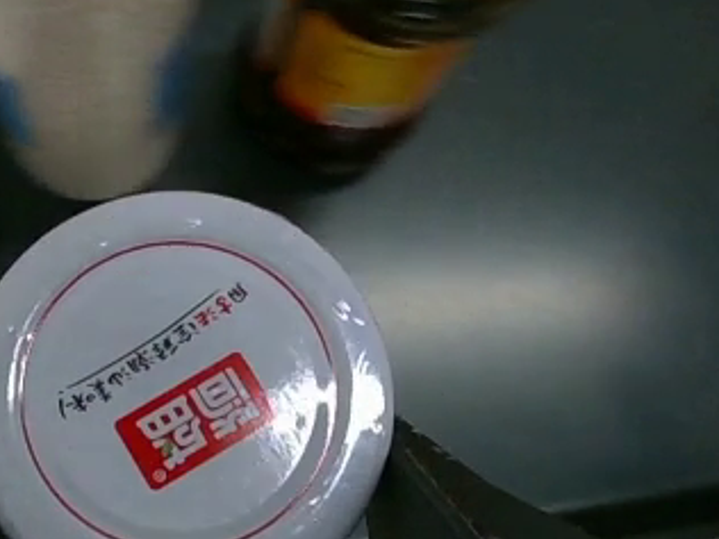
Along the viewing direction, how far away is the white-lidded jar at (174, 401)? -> About 12 centimetres.
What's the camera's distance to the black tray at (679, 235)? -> The camera is 35 centimetres from the black tray at (679, 235).
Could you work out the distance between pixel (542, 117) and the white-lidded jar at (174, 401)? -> Around 25 centimetres.
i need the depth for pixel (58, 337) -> Pixel (58, 337) sits about 12 centimetres away.
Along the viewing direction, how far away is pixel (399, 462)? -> Somewhere near 12 centimetres.
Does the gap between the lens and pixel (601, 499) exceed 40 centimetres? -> nope
